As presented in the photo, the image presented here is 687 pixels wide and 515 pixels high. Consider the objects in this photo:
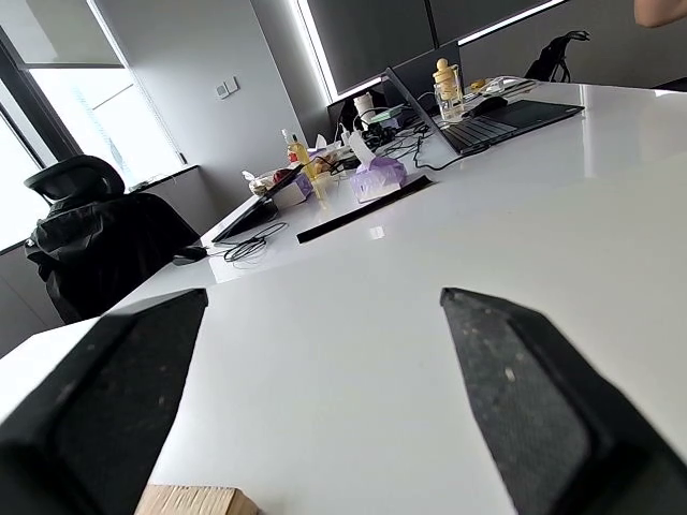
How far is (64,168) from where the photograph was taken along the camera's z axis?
0.879 meters

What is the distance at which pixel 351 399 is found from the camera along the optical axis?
0.256 m

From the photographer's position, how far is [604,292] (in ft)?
0.817

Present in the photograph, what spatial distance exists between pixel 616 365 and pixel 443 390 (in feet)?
0.341

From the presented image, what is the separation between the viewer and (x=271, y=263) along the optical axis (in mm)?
602

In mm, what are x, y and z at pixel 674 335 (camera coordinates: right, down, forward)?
(212, 36, 200)

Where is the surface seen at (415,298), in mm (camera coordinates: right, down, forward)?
(85, 22, 334)

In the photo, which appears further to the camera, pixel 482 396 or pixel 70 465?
pixel 482 396

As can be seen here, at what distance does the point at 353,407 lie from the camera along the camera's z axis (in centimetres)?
24.9

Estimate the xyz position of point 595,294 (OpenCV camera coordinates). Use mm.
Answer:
(202, 13, 251)

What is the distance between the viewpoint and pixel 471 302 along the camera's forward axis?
84 millimetres

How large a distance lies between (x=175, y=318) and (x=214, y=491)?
0.172 m

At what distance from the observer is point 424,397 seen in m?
0.232

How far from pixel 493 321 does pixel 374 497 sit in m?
0.165

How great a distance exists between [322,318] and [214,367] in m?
0.135

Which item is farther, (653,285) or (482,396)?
(653,285)

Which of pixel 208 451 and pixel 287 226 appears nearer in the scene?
pixel 208 451

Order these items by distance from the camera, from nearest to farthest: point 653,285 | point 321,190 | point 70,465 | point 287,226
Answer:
point 70,465, point 653,285, point 287,226, point 321,190

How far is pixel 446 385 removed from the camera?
233 mm

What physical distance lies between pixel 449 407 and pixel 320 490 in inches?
3.88

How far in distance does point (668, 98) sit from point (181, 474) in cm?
85.8

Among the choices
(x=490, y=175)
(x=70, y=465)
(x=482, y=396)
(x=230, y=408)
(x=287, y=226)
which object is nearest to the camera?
(x=70, y=465)

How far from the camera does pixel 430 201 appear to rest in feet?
1.824
